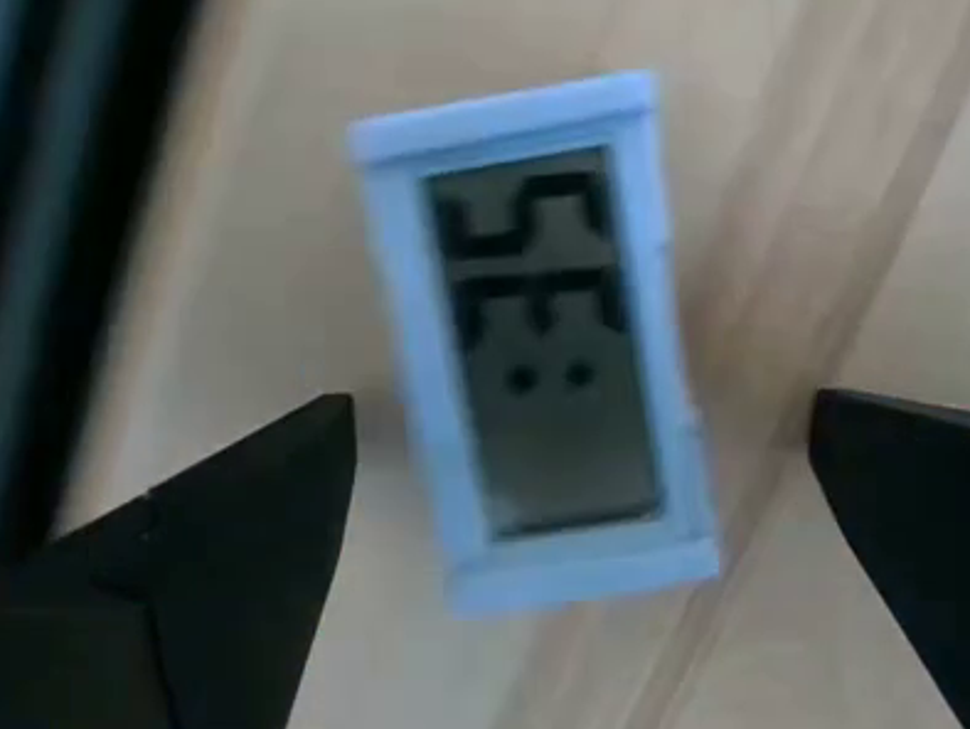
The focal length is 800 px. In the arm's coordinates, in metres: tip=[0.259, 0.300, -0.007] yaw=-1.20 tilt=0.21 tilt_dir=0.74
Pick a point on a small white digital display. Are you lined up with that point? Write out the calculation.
Small white digital display: at (547, 336)
Going straight down, the gripper lands at: (594, 427)
Offset right in the picture ≈ -0.006 m
Offset up in the picture ≈ 0.015 m
Picture right, in the arm's axes = (cos(yaw), sin(yaw)) = (cos(-1.20), sin(-1.20)) = (0.362, -0.932)
Picture up, in the arm's axes = (-sin(yaw), cos(yaw)) = (0.932, 0.362)
Move = offset right × picture right + offset up × picture up = -0.006 × (0.362, -0.932) + 0.015 × (0.932, 0.362) = (0.012, 0.011) m
New position = tip + move = (0.259, 0.300) + (0.012, 0.011) = (0.271, 0.311) m
Distance to move = √(0.012² + 0.011²) = 0.016 m
Lined up (within 0.02 m)? 0.016 < 0.02, so yes
